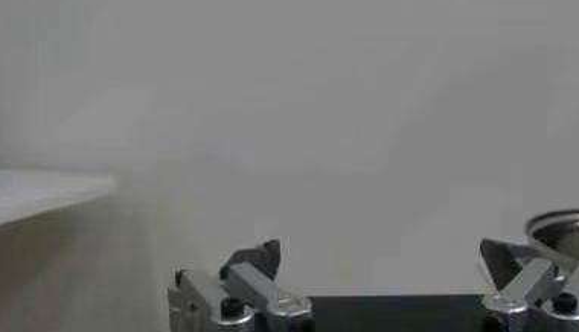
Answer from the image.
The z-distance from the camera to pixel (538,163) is 61.9 cm.
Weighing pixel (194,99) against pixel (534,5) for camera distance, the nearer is pixel (534,5).
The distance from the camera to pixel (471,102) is 62.4 cm.
